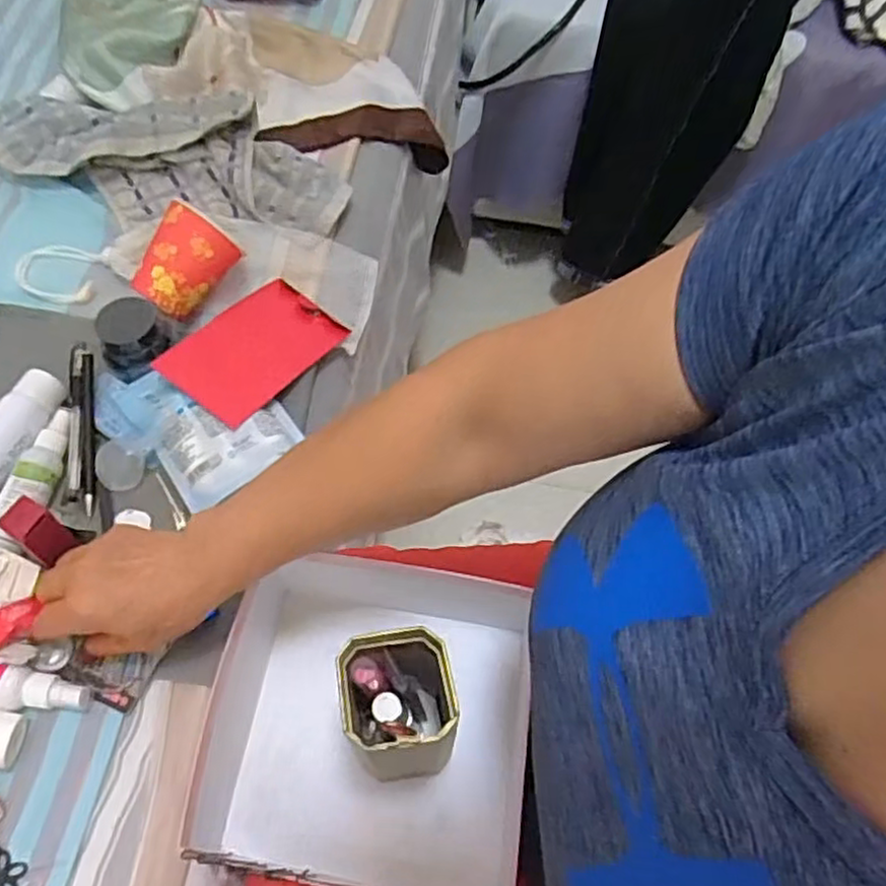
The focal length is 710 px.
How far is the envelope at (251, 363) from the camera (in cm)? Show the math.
Opposite edges: (189, 398), (313, 303)
Real size: about 13.0 cm
Apparent size = sqrt((313 - 189)^2 + (398 - 303)^2) = 156 px
Depth = focal length * real size / apparent size = 710 * 13.0 / 156 = 59.2 cm
